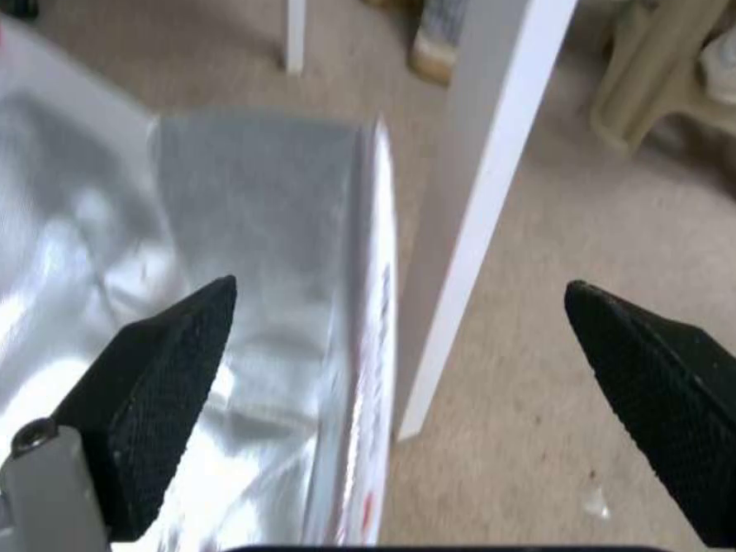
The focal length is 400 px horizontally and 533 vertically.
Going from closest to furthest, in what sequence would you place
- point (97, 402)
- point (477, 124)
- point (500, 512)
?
1. point (97, 402)
2. point (477, 124)
3. point (500, 512)

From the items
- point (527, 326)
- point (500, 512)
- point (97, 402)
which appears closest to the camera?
point (97, 402)

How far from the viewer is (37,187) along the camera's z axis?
0.735ft

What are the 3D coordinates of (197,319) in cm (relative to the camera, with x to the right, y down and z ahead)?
(-4.0, 0.8, 9.4)

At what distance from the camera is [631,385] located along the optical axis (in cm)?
9.1

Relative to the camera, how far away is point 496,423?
408 millimetres

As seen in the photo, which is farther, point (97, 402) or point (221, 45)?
point (221, 45)

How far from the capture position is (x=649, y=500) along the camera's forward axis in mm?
390

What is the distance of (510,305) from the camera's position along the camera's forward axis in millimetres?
482

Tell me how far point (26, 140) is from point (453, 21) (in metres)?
0.655

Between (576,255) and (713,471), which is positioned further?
(576,255)

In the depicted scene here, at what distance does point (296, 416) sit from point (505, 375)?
0.738ft

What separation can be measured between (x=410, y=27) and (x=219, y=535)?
74.6 centimetres

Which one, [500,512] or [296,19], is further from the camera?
[296,19]

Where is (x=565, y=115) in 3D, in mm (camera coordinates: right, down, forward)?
(346, -212, 700)

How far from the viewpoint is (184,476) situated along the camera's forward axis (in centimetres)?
33.8

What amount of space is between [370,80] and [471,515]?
53.9 centimetres

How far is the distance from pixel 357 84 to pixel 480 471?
0.504 metres

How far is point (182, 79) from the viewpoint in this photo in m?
0.631

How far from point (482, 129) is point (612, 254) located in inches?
16.92

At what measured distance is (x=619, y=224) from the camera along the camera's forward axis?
58.2 centimetres

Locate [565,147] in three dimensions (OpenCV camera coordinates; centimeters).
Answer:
(32.3, -15.8, 65.4)

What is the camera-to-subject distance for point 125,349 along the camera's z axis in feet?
0.272
